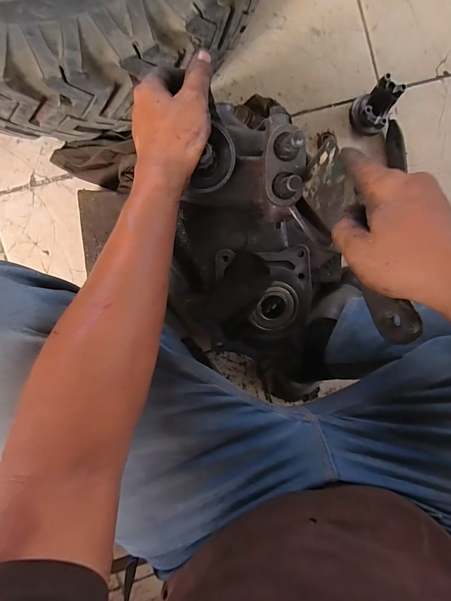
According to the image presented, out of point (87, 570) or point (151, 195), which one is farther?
point (151, 195)

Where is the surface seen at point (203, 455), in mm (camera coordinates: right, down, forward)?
(-22, 150, 319)

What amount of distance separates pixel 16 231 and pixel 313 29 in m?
0.70

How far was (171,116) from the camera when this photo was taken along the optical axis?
286 millimetres

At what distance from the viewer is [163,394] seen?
0.31m

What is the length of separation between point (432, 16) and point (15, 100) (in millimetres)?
808

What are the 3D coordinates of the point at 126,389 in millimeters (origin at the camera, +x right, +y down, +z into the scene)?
(-69, 62, 230)

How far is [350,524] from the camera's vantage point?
250mm

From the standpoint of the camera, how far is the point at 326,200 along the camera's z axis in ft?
1.04

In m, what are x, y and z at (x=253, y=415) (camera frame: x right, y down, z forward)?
(0.030, 0.123, 0.353)

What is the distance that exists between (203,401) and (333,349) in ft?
0.98

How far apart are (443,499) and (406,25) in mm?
845

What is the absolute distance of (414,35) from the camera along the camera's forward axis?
2.204 feet

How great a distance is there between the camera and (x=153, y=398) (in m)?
0.30

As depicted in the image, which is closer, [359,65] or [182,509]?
[182,509]

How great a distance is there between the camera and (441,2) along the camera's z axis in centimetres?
67.8

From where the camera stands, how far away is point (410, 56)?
671 millimetres

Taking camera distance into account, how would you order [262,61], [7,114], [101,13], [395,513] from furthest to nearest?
1. [262,61]
2. [7,114]
3. [101,13]
4. [395,513]

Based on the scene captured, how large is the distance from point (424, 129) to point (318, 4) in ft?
1.07

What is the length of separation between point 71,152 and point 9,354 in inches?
19.37

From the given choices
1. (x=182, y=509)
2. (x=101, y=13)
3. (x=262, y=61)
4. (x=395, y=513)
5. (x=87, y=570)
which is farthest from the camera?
(x=262, y=61)

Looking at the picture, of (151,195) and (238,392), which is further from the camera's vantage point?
(238,392)

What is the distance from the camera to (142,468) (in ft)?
0.96
